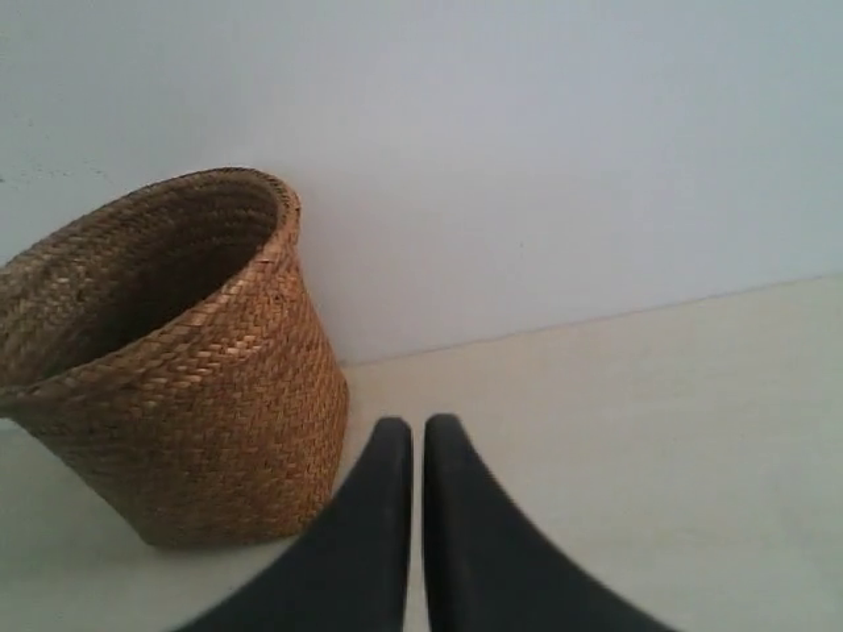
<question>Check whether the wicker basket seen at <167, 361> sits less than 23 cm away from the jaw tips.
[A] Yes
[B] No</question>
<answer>[B] No</answer>
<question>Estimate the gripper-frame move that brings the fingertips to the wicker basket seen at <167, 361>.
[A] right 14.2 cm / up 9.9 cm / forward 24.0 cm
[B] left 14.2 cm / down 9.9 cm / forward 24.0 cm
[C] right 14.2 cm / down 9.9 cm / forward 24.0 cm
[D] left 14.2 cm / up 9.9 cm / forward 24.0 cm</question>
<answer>[B] left 14.2 cm / down 9.9 cm / forward 24.0 cm</answer>
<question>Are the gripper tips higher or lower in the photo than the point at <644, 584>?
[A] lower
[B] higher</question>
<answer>[B] higher</answer>
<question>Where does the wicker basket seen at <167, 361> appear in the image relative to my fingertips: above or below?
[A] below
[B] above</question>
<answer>[B] above</answer>
